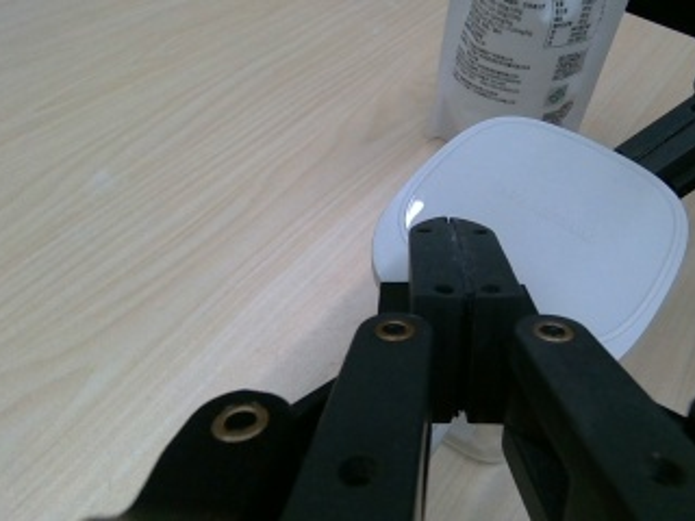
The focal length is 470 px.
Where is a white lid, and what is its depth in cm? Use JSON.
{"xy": [585, 218], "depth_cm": 12.3}
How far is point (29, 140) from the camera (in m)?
0.298
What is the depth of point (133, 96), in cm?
32.8
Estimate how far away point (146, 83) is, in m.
0.338
